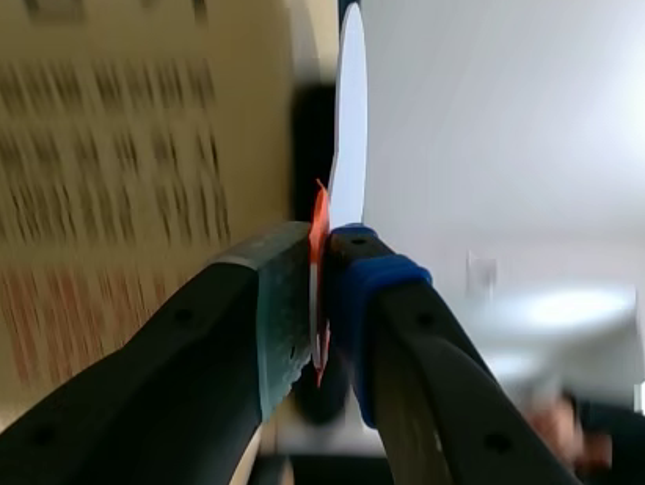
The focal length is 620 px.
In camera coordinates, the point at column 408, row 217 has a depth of 88.9 in.
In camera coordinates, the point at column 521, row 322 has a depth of 98.5 in.
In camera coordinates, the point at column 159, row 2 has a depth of 5.4 in.
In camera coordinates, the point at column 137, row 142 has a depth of 6.0 in.
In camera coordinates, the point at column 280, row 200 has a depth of 6.0 in.
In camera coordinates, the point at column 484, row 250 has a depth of 96.2 in.
